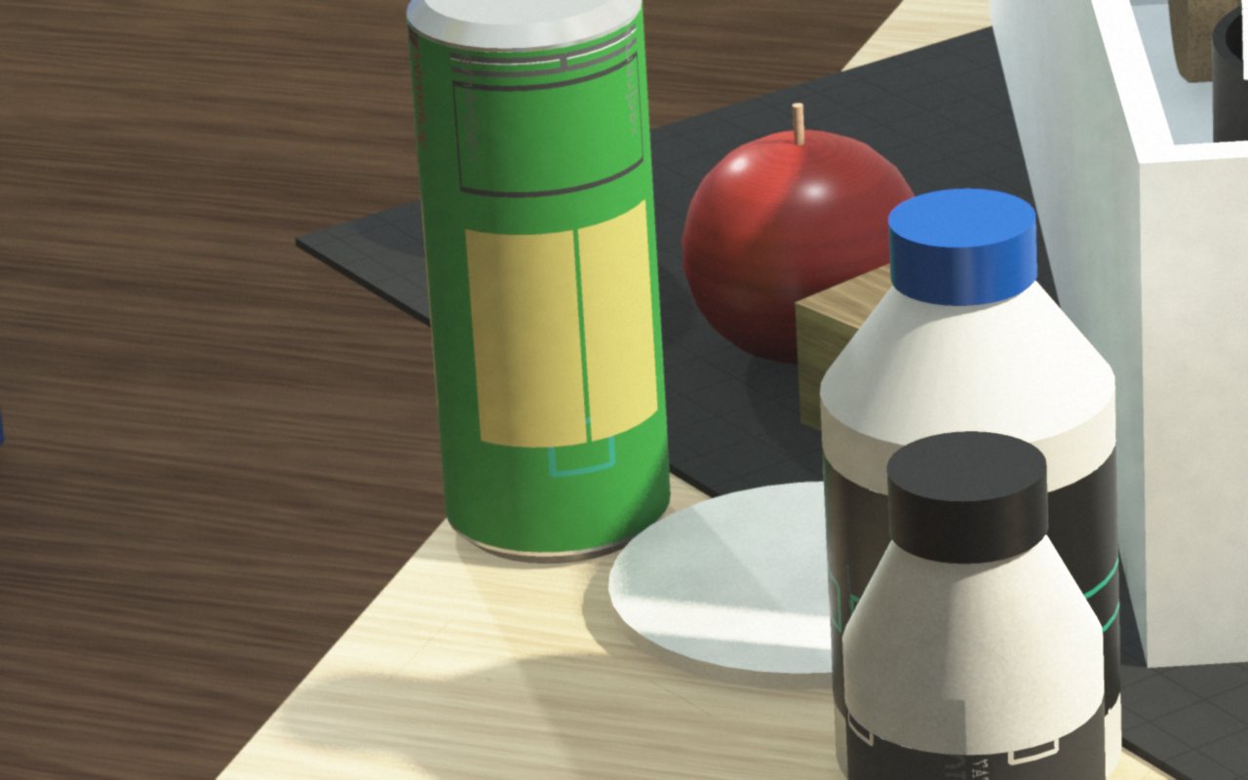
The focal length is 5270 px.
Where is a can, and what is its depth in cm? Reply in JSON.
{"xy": [541, 272], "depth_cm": 118.6}
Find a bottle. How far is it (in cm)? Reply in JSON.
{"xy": [972, 628], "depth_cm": 98.0}
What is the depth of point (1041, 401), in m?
1.07
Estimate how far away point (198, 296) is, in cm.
312.8
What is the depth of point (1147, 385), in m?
1.13
